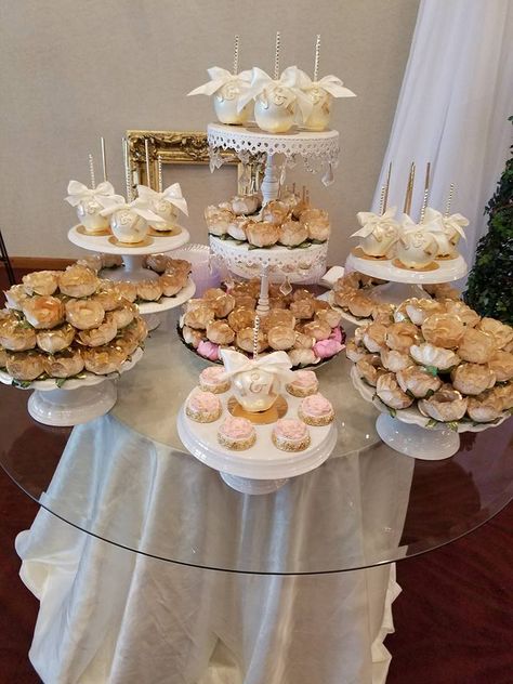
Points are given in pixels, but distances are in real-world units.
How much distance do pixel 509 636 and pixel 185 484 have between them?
112 cm

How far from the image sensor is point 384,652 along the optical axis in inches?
53.5

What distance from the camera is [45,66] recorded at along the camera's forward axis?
2.48 metres

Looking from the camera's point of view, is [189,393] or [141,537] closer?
[141,537]

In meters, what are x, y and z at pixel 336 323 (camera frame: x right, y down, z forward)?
(0.20, -0.05, 1.29)

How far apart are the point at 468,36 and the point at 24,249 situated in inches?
96.1

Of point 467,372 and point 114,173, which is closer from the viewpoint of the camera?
point 467,372

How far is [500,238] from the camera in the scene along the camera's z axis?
1916 mm

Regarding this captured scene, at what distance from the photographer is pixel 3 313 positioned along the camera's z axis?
3.24 ft

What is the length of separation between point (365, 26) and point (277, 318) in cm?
183

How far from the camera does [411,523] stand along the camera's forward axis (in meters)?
0.96

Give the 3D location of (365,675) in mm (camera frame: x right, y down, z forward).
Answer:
(240, 737, 1152)

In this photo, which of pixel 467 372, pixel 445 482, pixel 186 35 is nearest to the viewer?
pixel 467 372

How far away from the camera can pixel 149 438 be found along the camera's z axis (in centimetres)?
101

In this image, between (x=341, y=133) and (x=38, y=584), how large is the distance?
7.61 ft

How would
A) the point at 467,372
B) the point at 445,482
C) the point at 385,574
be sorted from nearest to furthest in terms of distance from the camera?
the point at 467,372 → the point at 445,482 → the point at 385,574

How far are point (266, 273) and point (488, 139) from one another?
1.44 metres

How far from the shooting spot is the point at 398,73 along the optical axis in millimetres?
2451

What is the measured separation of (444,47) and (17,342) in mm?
2017

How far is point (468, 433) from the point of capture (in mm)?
1166

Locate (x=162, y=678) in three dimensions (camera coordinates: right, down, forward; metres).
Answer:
(-0.22, 0.78, 1.21)

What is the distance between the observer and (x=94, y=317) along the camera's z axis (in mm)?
959
